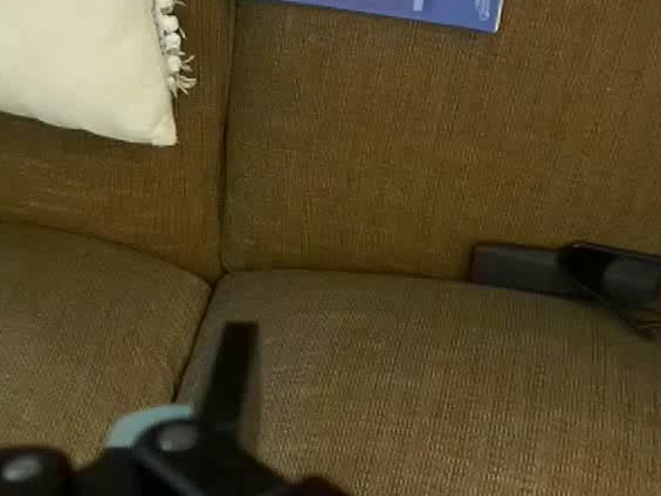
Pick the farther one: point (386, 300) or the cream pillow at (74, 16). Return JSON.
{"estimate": "point (386, 300)"}
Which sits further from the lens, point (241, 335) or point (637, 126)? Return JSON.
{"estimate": "point (637, 126)"}
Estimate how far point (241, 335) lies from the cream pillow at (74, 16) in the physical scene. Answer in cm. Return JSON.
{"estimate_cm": 57.6}
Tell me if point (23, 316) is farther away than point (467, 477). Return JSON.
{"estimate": true}
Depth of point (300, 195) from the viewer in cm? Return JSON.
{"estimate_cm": 83.8}
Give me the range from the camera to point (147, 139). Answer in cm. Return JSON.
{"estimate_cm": 75.8}
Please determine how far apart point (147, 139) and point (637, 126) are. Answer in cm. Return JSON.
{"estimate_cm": 42.0}
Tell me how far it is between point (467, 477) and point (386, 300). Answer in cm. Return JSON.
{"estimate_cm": 21.7}
